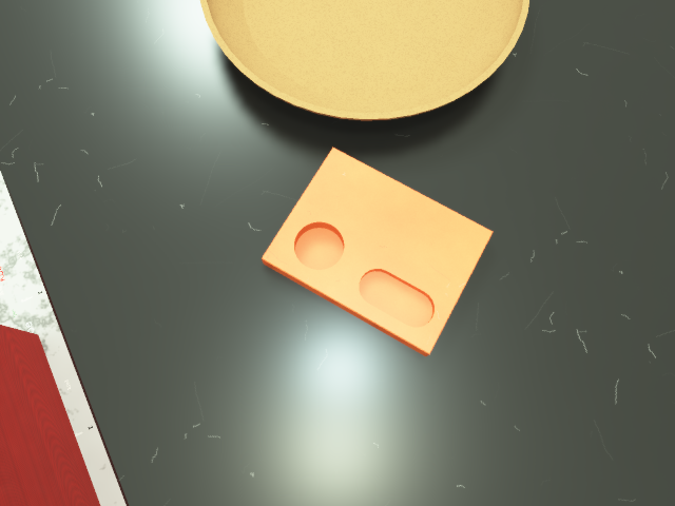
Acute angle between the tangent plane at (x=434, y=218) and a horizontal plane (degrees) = 0
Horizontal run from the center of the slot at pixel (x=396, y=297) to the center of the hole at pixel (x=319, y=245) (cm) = 5.5
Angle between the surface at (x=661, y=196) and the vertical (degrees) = 90
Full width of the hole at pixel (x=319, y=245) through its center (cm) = 3.0
